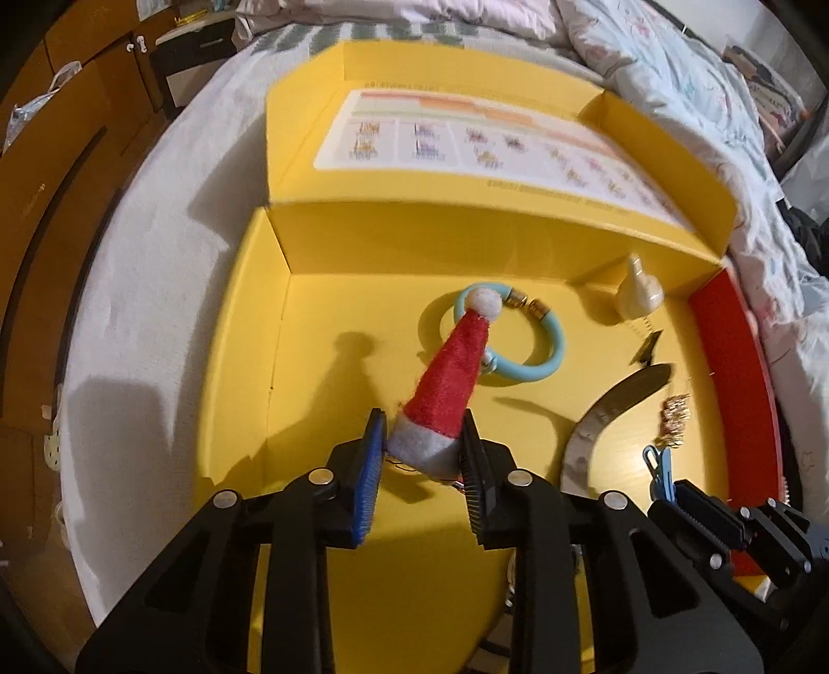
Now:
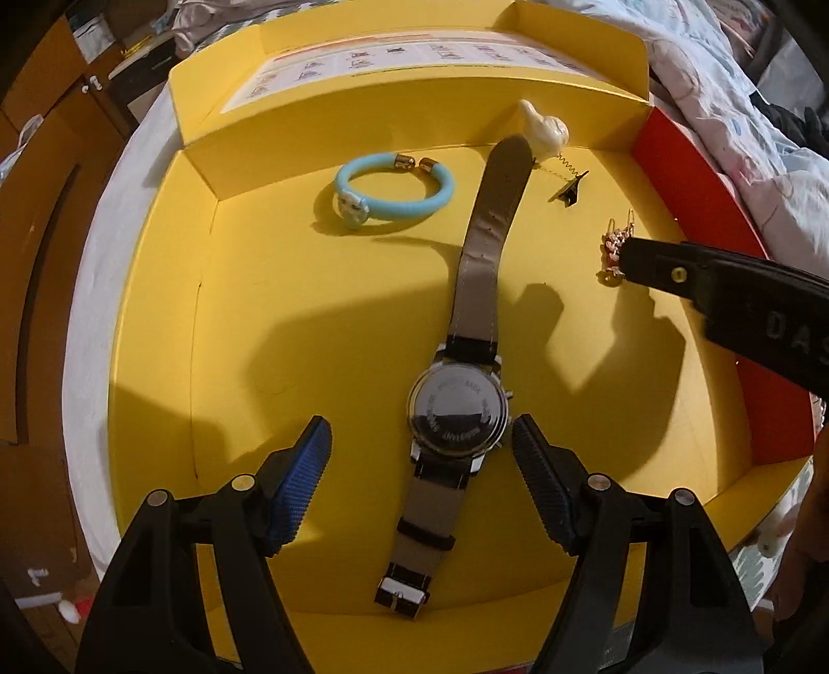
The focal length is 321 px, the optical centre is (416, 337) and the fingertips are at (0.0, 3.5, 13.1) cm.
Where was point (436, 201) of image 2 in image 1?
[552, 366]
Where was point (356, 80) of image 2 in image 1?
[494, 193]
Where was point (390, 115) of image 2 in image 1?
[513, 240]
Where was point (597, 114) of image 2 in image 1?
[679, 268]
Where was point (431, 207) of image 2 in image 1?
[547, 372]
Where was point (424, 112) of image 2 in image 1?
[545, 246]
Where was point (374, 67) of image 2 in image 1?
[505, 173]
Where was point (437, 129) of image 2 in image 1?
[549, 264]
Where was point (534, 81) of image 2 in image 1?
[650, 241]
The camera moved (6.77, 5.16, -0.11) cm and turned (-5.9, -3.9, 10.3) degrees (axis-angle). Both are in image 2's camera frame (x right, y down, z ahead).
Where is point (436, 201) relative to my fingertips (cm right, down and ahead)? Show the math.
Same point in image 1: (552, 366)
Lens distortion: small
Corrected for the turn = (552, 366) rotated by (5.9, 3.9, -10.3) degrees = (579, 306)
Disparity in x = 579 - 436 = 143 px
Pixels from centre = 579 - 416 = 163 px
Depth = (focal length * move right - pixels from centre * move ahead) / disparity = (321 * 6.77 - 163 * (-0.11)) / 143 = (2173.17 - (-17.93)) / 143 = 2191.1 / 143 = 15.3 cm
Right of the camera ≈ 1.0 cm
Down from the camera ≈ -6.9 cm
Offset = (right, down, depth) - fingertips = (1.0, -6.9, 15.3) - (0.0, 3.5, 13.1) = (1.0, -10.4, 2.2) cm
Between the fingers? no
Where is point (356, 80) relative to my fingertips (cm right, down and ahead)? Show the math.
Same point in image 1: (494, 193)
Lens distortion: too large to triangulate
Depth ≈ 13.6 cm
Right of the camera ≈ -3.4 cm
Down from the camera ≈ -14.6 cm
Offset = (right, down, depth) - fingertips = (-3.4, -14.6, 13.6) - (0.0, 3.5, 13.1) = (-3.4, -18.1, 0.5) cm
Between the fingers? no
